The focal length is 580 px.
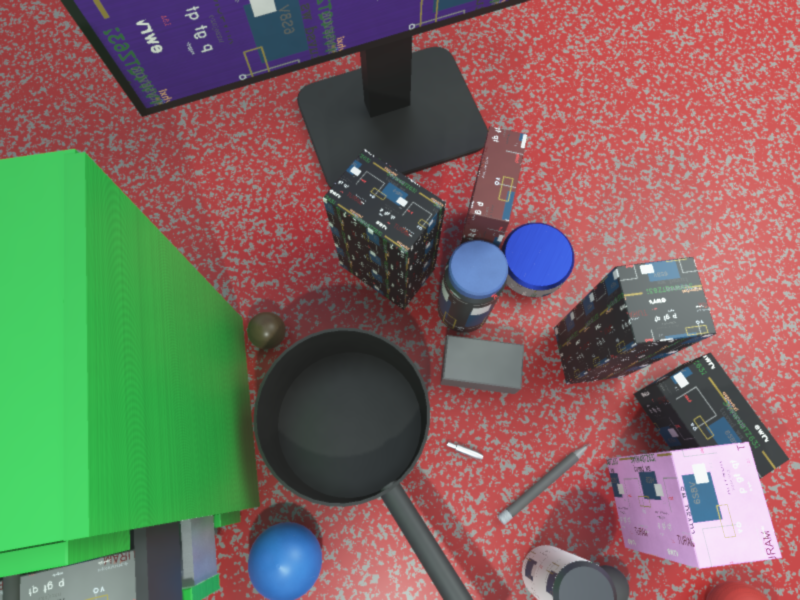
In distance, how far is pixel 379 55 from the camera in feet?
2.144

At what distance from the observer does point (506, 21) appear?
81.5 cm

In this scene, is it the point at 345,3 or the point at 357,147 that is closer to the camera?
the point at 345,3

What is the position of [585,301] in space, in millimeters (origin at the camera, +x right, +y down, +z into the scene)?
(181, 1, 568)

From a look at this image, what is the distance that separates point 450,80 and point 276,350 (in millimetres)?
421

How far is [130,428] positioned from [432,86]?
59.4 cm

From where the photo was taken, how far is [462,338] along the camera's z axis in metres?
0.636

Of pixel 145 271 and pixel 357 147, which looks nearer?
pixel 145 271

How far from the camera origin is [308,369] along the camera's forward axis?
26.11 inches

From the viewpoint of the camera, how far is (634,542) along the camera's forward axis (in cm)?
58.4

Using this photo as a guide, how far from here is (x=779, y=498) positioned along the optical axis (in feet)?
2.055

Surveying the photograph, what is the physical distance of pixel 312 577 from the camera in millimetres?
555

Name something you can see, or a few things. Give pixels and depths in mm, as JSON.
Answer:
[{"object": "jar", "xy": [471, 285], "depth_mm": 549}, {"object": "box", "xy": [385, 227], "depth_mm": 527}]

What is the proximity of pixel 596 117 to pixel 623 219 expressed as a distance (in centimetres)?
14.9

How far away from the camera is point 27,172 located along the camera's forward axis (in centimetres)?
33.7

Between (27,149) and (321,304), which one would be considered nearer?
(321,304)

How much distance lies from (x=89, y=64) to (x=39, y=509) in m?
0.707

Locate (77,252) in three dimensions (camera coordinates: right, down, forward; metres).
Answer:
(-0.179, -0.026, 0.322)
